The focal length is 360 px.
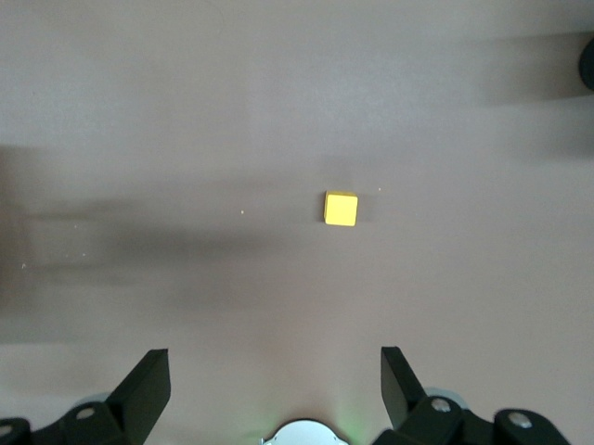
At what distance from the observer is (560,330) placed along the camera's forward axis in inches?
27.32

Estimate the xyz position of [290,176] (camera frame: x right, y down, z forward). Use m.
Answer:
(-0.015, -0.083, 0.632)

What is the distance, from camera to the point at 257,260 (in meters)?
0.672

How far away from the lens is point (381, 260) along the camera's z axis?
66.6 centimetres

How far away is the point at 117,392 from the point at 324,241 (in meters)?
0.555

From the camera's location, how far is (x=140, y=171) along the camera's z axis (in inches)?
24.96

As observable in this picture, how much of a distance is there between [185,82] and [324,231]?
349 mm

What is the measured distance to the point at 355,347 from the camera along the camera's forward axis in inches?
28.09

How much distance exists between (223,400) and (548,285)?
0.686 metres

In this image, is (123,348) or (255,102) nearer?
(255,102)

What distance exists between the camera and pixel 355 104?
0.598 m

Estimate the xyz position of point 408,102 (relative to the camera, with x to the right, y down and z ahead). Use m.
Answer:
(0.182, -0.202, 0.595)

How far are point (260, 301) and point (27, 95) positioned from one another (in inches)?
21.35

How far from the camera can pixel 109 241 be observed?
0.669m

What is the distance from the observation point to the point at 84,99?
1.983ft

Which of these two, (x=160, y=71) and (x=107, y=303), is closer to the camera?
(x=160, y=71)

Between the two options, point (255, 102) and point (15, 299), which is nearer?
point (255, 102)
